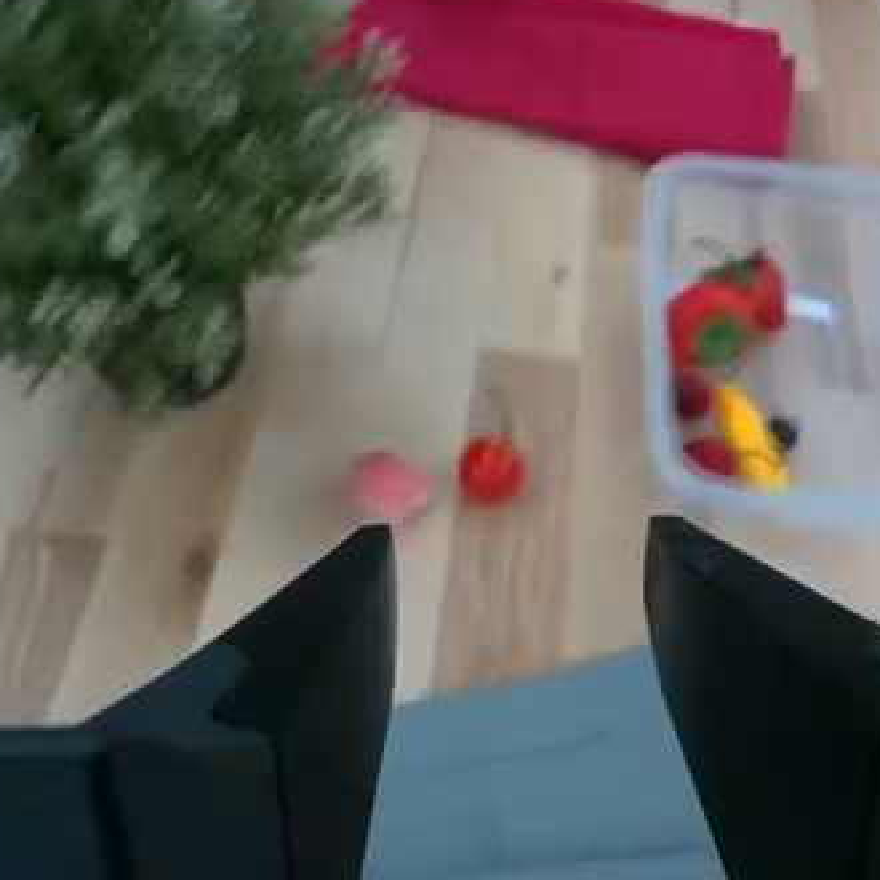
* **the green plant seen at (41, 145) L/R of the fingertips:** Left.
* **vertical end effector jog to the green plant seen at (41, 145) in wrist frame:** Up: 4.4cm.
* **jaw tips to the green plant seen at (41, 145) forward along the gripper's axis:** 12.3cm.
